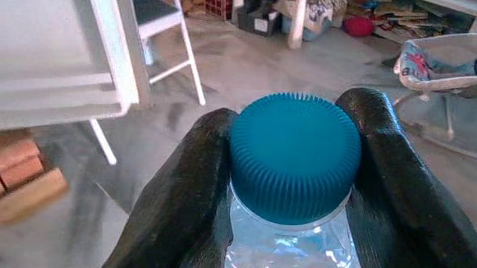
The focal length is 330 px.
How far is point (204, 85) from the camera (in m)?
1.392
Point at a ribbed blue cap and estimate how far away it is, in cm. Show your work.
Pixel: (295, 144)
Edges: (295, 93), (295, 224)
Size in the image = 224 - 93 = 131 px
Physical size: about 3.2 cm
Distance = focal length * physical size / size in the image = 330 * 3.2 / 131 = 8.1 cm
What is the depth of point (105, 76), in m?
0.736
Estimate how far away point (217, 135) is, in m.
0.076
